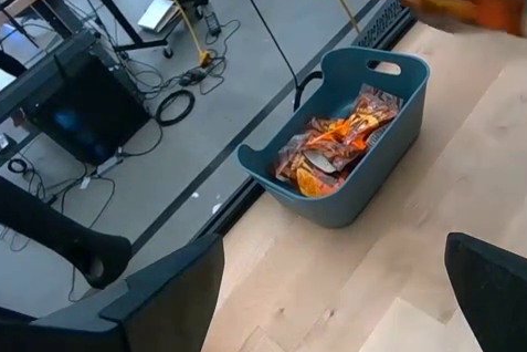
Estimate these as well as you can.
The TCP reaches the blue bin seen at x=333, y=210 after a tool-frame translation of 2.3 cm to the right, 8.0 cm down and 22.1 cm forward.
